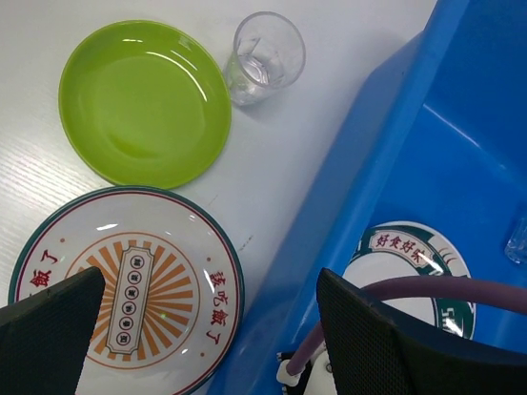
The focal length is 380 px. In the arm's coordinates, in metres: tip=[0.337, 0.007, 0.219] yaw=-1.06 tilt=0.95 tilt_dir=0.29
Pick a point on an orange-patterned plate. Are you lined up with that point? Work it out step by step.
Orange-patterned plate: at (128, 296)
Going straight down, the gripper lands at: (151, 257)
Error right in the image: about -0.020 m
Error up in the image: about -0.036 m
Image right, in the arm's axes = (cos(yaw), sin(yaw)) = (cos(-1.06), sin(-1.06)) = (0.489, -0.872)
Image up, in the arm's axes = (-sin(yaw), cos(yaw)) = (0.872, 0.489)
Move = error right * image right + error up * image up = -0.020 * (0.489, -0.872) + (-0.036) * (0.872, 0.489) = (-0.041, 0.000) m
Goal = tip + move = (0.337, 0.007) + (-0.041, 0.000) = (0.296, 0.007) m
Distance to move = sqrt((-0.041)^2 + 0.000^2) = 0.041 m
Lined up (within 0.02 m)? 0.041 >= 0.02, so no
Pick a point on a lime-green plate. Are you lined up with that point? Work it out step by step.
Lime-green plate: at (144, 100)
Going straight down, the gripper lands at: (151, 257)
Error right in the image: about -0.009 m
Error up in the image: about 0.145 m
Image right, in the arm's axes = (cos(yaw), sin(yaw)) = (cos(-1.06), sin(-1.06)) = (0.489, -0.872)
Image up, in the arm's axes = (-sin(yaw), cos(yaw)) = (0.872, 0.489)
Move = error right * image right + error up * image up = -0.009 * (0.489, -0.872) + 0.145 * (0.872, 0.489) = (0.122, 0.079) m
Goal = tip + move = (0.337, 0.007) + (0.122, 0.079) = (0.459, 0.086) m
Distance to move = sqrt(0.122^2 + 0.079^2) = 0.145 m
Lined up (within 0.02 m)? 0.145 >= 0.02, so no
